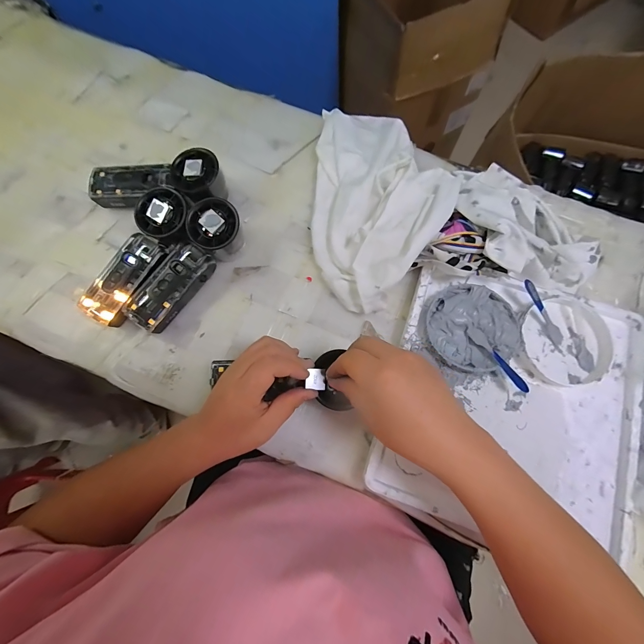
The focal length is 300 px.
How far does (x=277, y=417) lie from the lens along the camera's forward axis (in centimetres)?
27.5

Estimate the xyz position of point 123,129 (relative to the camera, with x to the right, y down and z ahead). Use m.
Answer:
(-0.282, -0.275, 0.433)

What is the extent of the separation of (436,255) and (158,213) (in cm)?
31.4

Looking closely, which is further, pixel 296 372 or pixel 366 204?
pixel 366 204

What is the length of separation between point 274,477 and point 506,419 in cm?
25.3

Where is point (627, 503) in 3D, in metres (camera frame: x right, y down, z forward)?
(0.300, 0.178, 0.298)

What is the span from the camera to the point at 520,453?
1.028 feet

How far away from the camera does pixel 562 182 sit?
0.773 m

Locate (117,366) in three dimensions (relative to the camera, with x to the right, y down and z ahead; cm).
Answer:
(-23.9, 5.2, 35.5)

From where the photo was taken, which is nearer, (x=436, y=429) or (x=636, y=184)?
(x=436, y=429)

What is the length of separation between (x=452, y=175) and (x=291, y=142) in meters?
0.221

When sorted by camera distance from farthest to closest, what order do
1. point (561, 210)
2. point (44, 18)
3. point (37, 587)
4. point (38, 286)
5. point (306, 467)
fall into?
point (44, 18)
point (561, 210)
point (38, 286)
point (306, 467)
point (37, 587)

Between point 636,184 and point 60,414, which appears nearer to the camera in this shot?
point 60,414

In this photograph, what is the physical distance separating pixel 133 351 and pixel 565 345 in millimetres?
499

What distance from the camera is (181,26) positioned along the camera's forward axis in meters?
0.620

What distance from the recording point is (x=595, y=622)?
199 mm

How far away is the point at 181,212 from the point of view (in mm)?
339

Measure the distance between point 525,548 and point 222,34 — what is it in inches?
38.39

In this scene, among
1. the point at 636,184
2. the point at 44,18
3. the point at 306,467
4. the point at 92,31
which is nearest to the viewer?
the point at 306,467

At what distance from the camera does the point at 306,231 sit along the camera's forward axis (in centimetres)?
39.0

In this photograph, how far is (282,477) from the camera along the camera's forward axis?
1.049 ft

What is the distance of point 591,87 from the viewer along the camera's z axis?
67.5cm

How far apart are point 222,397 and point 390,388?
0.140 m
